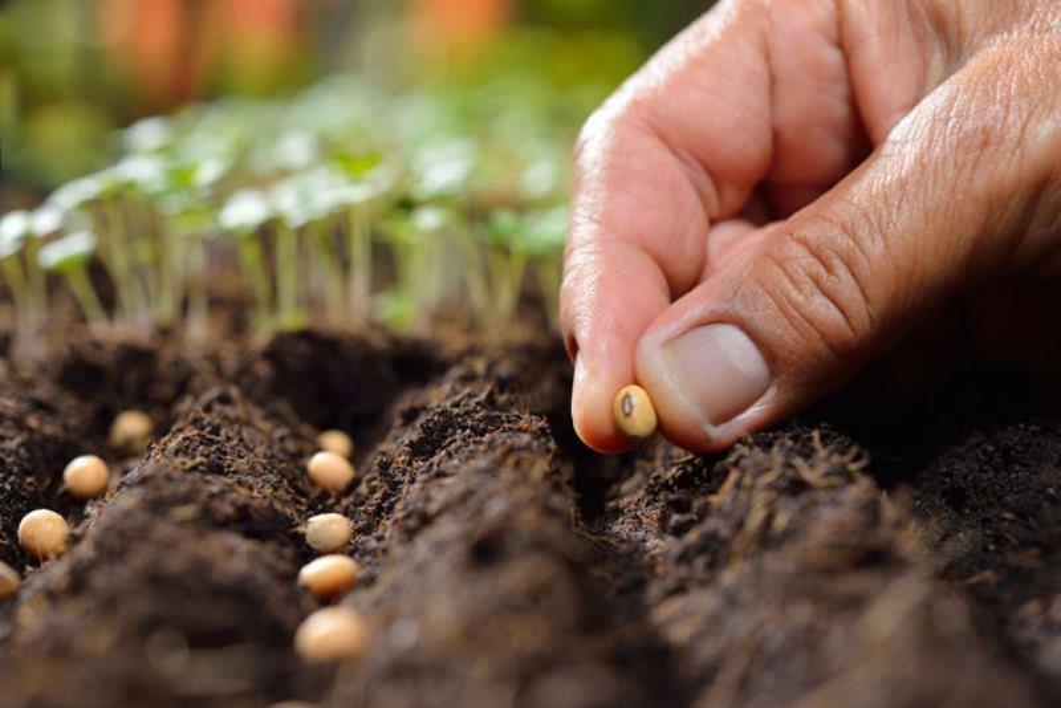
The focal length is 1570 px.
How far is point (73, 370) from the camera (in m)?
0.284
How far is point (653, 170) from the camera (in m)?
0.261
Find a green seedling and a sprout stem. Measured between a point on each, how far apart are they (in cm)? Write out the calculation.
Green seedling: pixel (249, 248), depth ≈ 31.5 cm
Sprout stem: pixel (360, 267), depth ≈ 32.2 cm
Difference in the image plane ≈ 2.2 cm
Depth difference = 32.2 − 31.5 = 0.7 cm
Total distance = √(difference in the image plane² + depth difference²) = √(2.2² + 0.7²) = 2.3 cm
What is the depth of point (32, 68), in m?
0.397
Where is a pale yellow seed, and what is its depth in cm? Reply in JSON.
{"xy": [332, 635], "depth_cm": 18.3}
